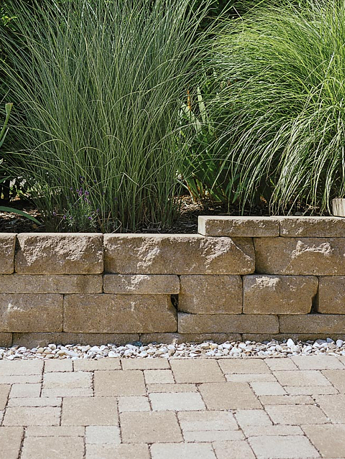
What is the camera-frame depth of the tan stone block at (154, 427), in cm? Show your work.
Edge pixels: (120, 428), (180, 427)
Real span parallel to the image plane ≈ 21.2 cm
Span in the image = √((180 - 120)² + (428 - 427)²) = 60 px
Focal length ≈ 630 px
Depth = focal length × real span / span in the image = 630 × 21.2 / 60 = 222.6 cm
